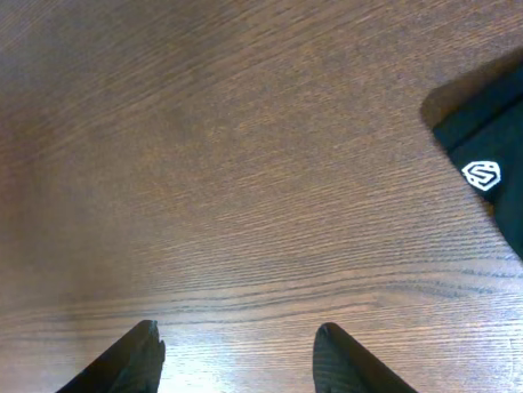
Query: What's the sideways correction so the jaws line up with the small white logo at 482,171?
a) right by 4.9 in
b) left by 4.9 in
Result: a)
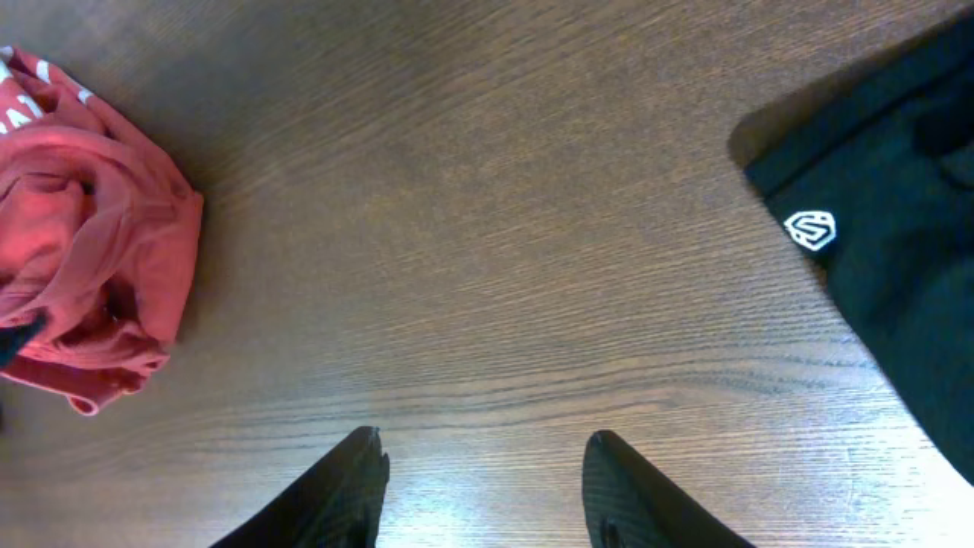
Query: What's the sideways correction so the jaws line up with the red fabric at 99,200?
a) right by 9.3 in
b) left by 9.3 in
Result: b)
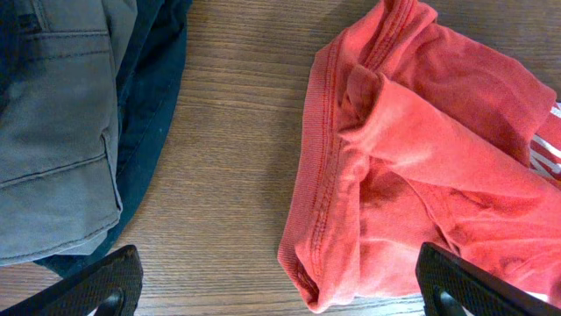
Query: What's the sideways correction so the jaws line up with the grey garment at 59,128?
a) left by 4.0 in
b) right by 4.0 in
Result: a)
